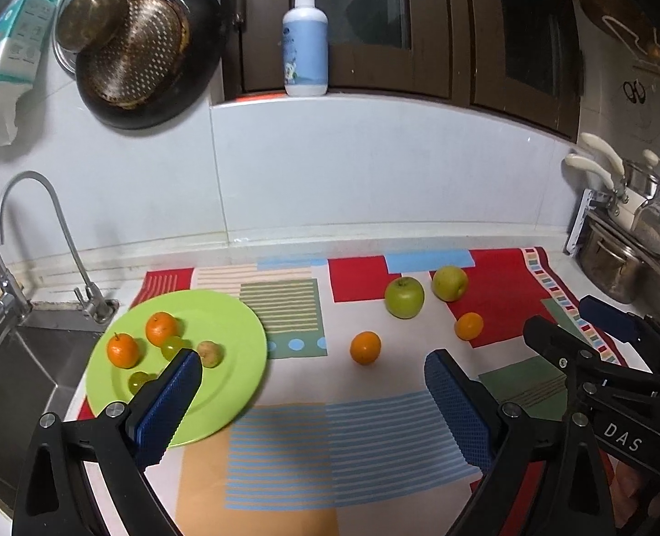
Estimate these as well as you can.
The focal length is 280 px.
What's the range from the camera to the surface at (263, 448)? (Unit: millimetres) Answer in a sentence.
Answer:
I'd say 197 millimeters.
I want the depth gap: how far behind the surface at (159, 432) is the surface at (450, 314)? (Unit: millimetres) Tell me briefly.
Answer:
Around 277 millimeters, I think.
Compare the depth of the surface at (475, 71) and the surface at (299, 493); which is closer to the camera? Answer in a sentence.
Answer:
The surface at (299, 493) is closest.
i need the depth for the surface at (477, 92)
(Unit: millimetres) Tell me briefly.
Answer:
Approximately 374 millimeters.
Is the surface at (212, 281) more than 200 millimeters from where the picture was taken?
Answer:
yes
